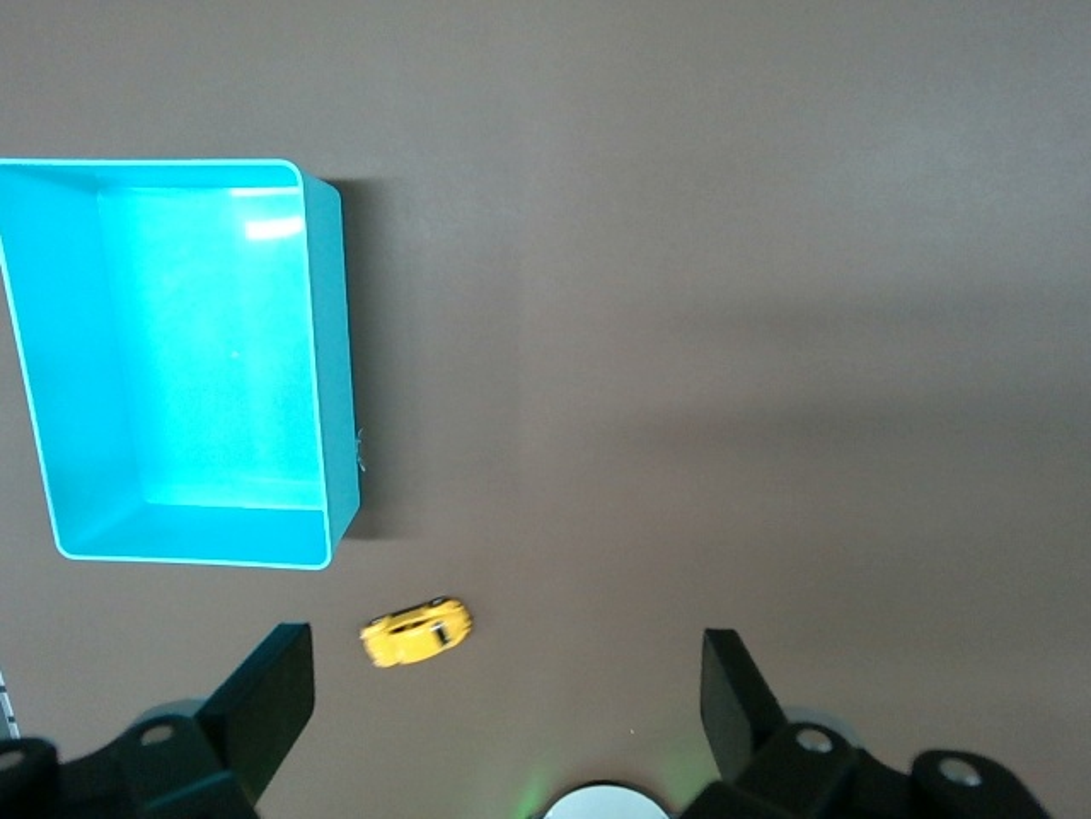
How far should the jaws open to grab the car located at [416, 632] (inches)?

About 2.1 in, judging by the image.

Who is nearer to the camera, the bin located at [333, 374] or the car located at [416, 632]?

It looks like the bin is nearer.

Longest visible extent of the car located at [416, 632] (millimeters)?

111 mm, roughly.

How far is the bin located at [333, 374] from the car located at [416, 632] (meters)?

About 0.272 m.

